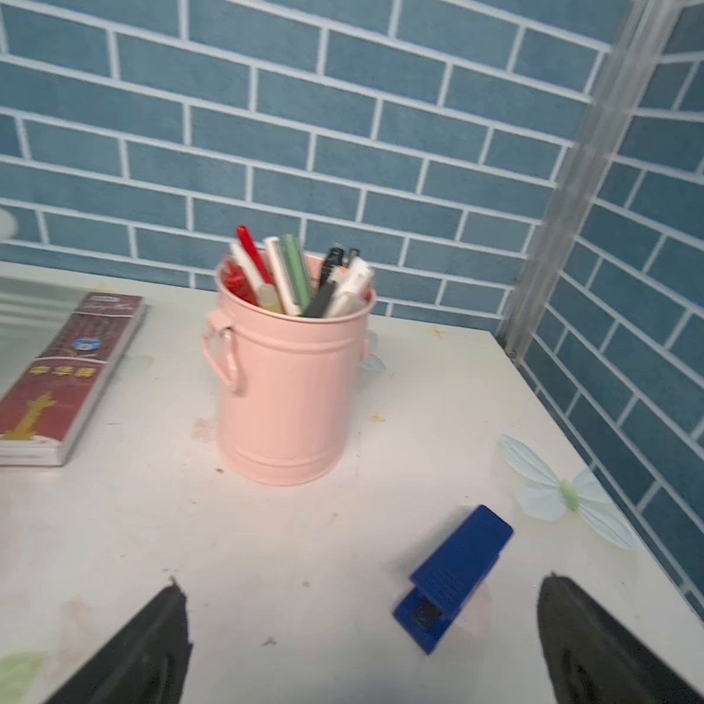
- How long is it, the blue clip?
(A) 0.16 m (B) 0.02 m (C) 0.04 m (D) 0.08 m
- D
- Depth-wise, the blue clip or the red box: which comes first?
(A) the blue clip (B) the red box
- A
